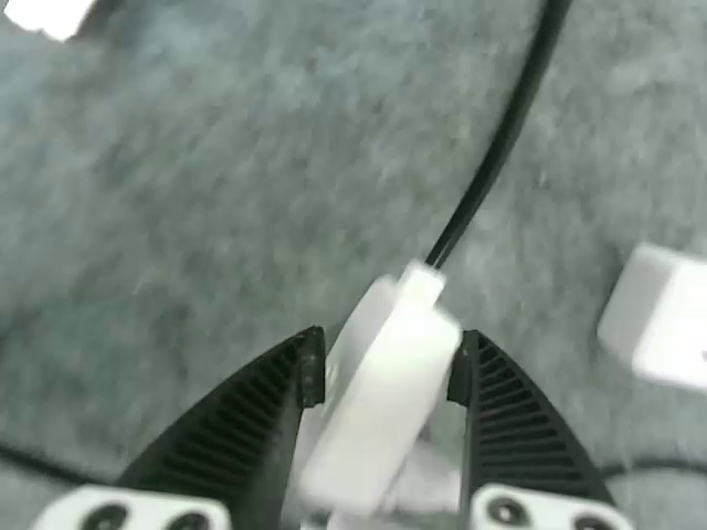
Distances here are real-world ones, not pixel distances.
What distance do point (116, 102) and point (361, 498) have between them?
0.108 meters

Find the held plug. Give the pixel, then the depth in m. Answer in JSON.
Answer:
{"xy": [387, 398], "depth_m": 0.111}

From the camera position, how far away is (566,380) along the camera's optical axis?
14.7 centimetres

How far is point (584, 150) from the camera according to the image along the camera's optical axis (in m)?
0.129

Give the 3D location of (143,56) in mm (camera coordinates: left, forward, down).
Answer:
(51, 114, -48)

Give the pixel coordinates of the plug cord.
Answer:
(496, 142)

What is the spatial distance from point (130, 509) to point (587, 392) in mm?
126

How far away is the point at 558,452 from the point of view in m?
0.089

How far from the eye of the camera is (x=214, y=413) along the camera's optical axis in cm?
9.6

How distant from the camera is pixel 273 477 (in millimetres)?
93

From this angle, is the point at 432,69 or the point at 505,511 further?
the point at 432,69

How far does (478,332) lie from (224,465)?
6.5cm

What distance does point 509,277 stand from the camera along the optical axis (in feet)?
0.448

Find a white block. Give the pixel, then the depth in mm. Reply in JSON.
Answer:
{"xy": [662, 315], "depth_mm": 121}

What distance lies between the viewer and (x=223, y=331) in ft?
0.436

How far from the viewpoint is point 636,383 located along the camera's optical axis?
0.149 metres

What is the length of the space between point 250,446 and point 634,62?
0.126 m

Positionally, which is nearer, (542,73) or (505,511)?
(505,511)

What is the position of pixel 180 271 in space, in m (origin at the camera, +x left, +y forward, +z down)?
(0.047, 0.128, 0.002)

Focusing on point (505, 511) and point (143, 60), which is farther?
point (143, 60)
